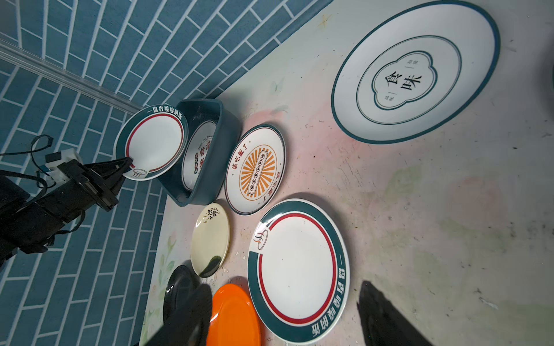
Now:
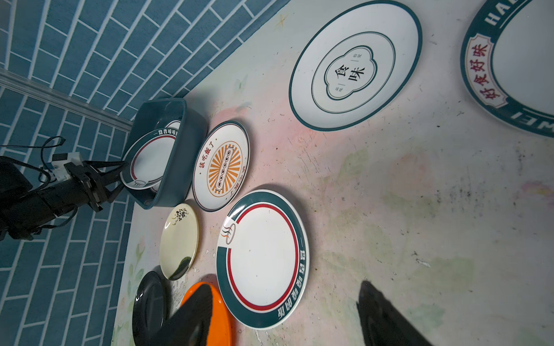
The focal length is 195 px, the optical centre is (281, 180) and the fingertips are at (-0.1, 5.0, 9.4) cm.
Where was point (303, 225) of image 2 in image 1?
[343, 241]
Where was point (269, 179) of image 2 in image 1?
[305, 187]
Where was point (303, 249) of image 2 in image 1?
[342, 267]
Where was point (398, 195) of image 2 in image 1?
[458, 222]
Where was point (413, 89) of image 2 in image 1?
[482, 103]
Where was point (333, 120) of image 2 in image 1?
[381, 132]
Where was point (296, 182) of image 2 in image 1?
[335, 194]
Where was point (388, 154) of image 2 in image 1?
[447, 174]
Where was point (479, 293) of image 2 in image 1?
out of view
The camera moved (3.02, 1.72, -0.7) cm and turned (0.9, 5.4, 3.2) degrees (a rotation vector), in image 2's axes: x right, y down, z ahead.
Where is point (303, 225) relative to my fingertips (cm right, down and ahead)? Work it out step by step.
Same point in image 1: (343, 241)
Lens distortion: small
Corrected for the turn = (343, 241) rotated by (-0.9, -5.4, -3.2) degrees = (327, 240)
Parallax in x = 327 - 303 = 24 px
Pixels from centre = 327 - 281 = 46 px
Depth = (focal length · move right - pixels from centre · move ahead) / parallax = (195 · 3.02 - 46 · (-0.7)) / 24 = (588.9 - (-32.2)) / 24 = 621.1 / 24 = 25.9 cm
Right of the camera ≈ 2.9 cm
Down from the camera ≈ 5.5 cm
Offset = (right, down, depth) - fingertips = (2.9, 5.5, 25.9) - (-0.1, 5.0, 9.4) = (3.0, 0.5, 16.5) cm
Between the fingers? no
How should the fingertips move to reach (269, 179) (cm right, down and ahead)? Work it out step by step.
Same point in image 1: (305, 187)
Lens distortion: small
Corrected for the turn = (305, 187) rotated by (-0.9, -5.4, -3.2) degrees = (287, 189)
Parallax in x = 287 - 269 = 18 px
Pixels from centre = 287 - 281 = 6 px
Depth = (focal length · move right - pixels from centre · move ahead) / parallax = (195 · 3.02 - 6 · (-0.7)) / 18 = (588.9 - (-4.2)) / 18 = 593.1 / 18 = 33.0 cm
Right of the camera ≈ -1.9 cm
Down from the camera ≈ -0.3 cm
Offset = (right, down, depth) - fingertips = (-1.9, -0.3, 33.0) - (-0.1, 5.0, 9.4) = (-1.8, -5.3, 23.6) cm
Between the fingers? no
